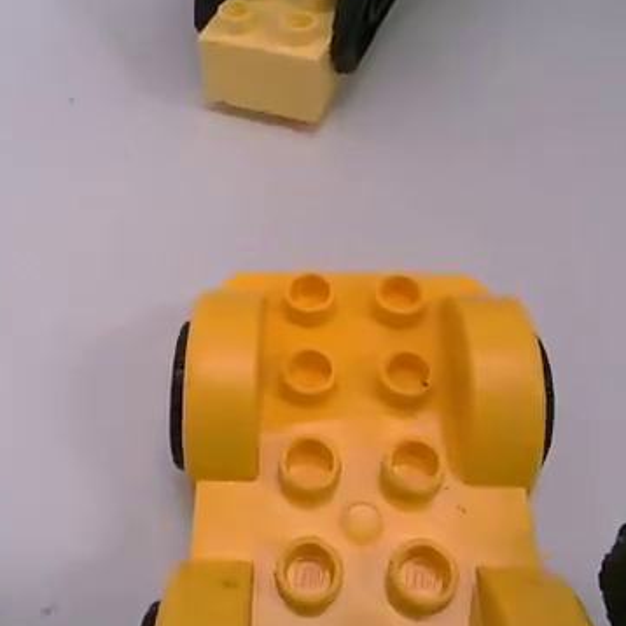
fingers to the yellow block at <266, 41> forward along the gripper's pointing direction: 4 inches
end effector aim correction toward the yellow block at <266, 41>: 0 inches left, 2 inches up
